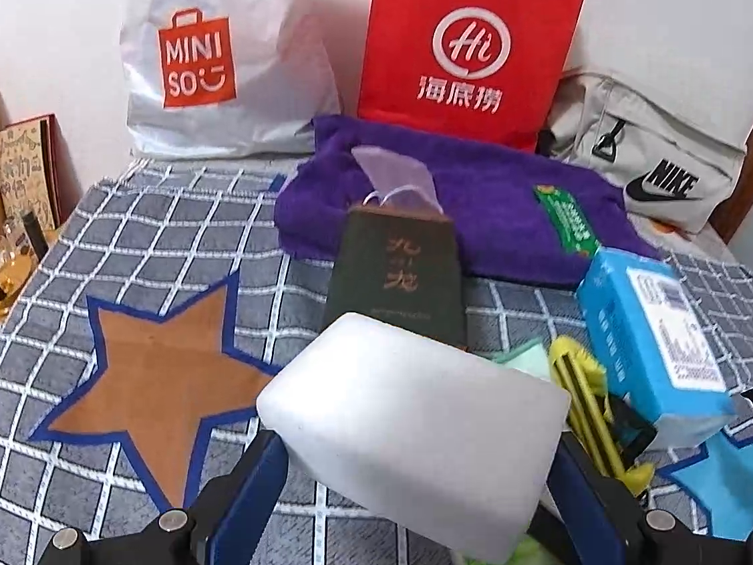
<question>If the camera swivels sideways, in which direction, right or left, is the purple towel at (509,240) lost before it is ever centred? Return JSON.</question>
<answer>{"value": "left"}</answer>
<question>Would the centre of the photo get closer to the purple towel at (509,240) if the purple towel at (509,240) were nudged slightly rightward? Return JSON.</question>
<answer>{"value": "no"}</answer>
